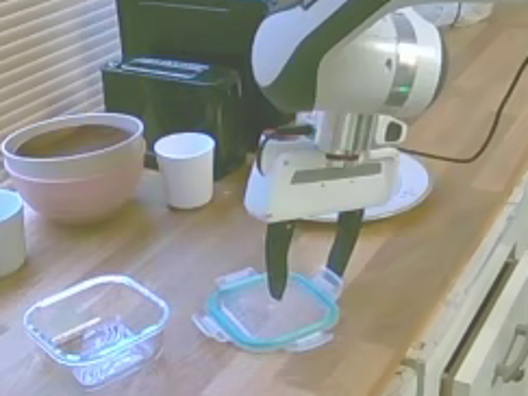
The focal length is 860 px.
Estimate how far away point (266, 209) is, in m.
0.862
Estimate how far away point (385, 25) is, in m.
0.766
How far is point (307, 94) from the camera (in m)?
0.746
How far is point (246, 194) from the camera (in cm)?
87.6
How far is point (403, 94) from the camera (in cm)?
77.1
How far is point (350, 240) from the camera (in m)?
0.974
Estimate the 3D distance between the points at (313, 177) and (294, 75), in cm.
18.7
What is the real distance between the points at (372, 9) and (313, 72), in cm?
9.6
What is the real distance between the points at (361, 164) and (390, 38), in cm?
20.5
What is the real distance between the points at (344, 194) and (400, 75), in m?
0.201
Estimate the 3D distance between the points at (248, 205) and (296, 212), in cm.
5.3
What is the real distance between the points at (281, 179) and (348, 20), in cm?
23.4
